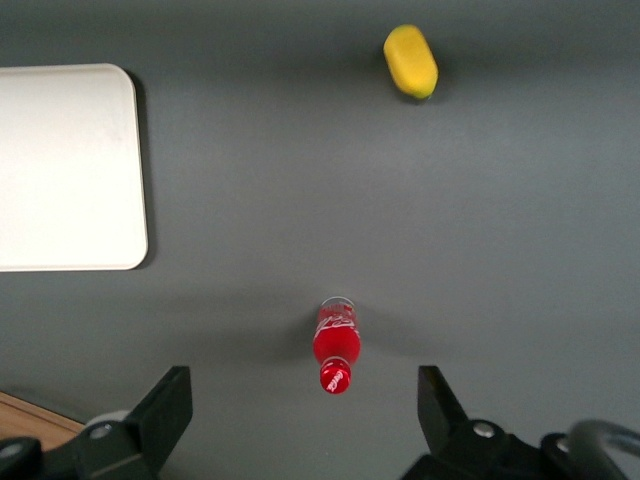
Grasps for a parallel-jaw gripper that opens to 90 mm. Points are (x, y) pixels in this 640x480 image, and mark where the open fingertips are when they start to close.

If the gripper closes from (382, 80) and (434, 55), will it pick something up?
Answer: Yes

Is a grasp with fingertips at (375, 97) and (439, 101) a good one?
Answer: No

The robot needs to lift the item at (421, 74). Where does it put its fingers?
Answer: [[377, 67], [441, 68]]

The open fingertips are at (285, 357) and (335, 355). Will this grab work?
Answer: No

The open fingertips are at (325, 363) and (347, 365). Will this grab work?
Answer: No

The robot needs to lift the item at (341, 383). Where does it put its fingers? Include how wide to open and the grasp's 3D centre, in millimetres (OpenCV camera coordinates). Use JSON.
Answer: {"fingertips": [[311, 364], [361, 366]], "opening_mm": 50, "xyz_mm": [11, 124, 381]}

